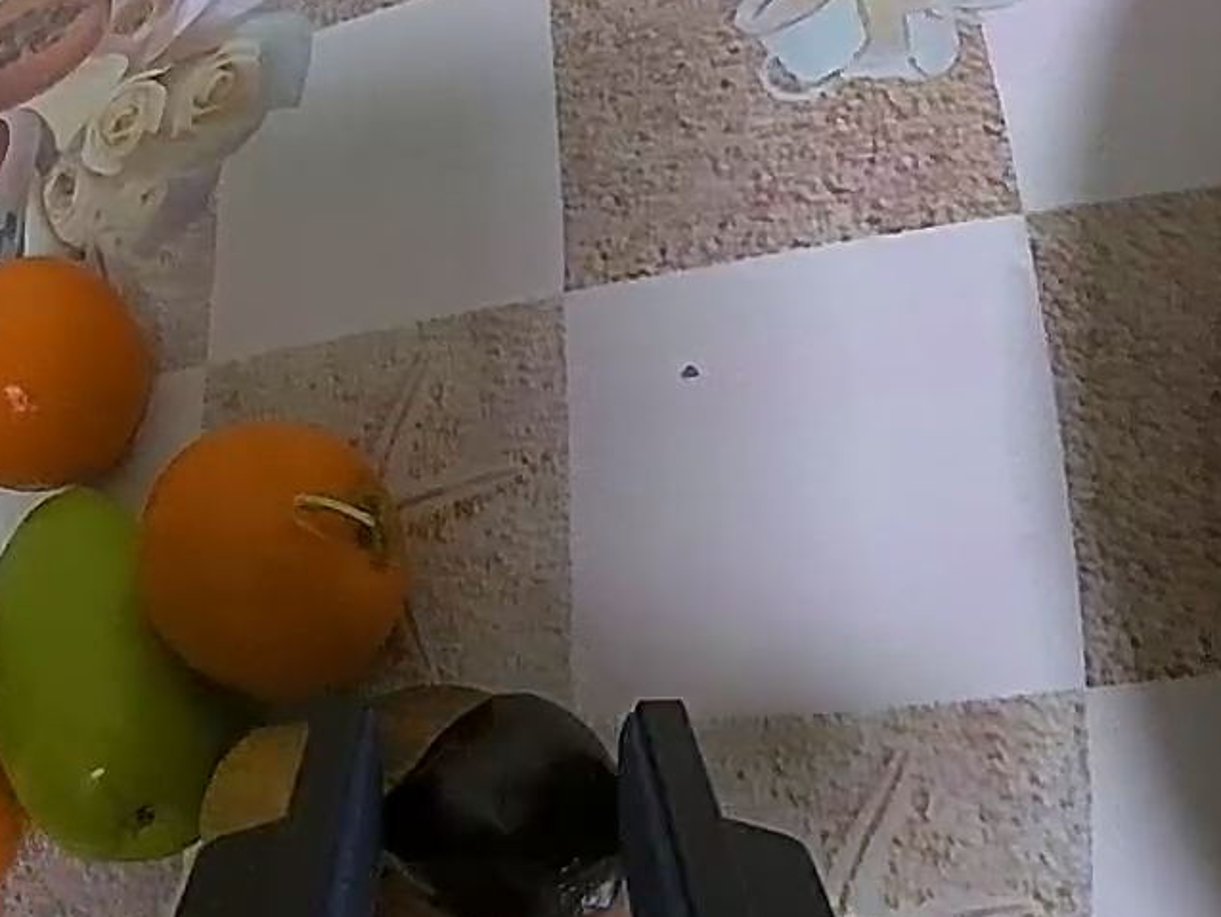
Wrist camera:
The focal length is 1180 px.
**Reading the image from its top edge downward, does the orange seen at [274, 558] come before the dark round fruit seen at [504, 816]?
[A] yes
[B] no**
A

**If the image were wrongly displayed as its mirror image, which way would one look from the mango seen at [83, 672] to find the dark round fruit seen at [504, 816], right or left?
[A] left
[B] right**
A

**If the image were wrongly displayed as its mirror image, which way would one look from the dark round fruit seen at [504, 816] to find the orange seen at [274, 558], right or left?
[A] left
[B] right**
B

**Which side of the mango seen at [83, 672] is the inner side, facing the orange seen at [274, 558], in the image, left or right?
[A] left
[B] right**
B

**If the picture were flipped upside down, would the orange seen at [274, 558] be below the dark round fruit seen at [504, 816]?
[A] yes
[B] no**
A

